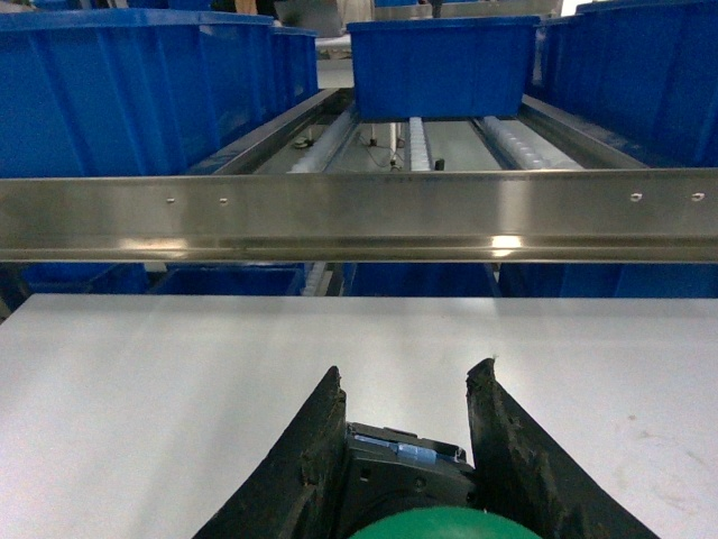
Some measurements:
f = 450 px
> what depth is the surface at <334, 238> at
479 mm
> From the camera, how far is the surface at <425, 339>?
501 mm
> camera to the surface at <559, 135> distance pls
683 mm
> Tell me how far into the scene the surface at <410, 354> sits, measured from the camera.
485 mm
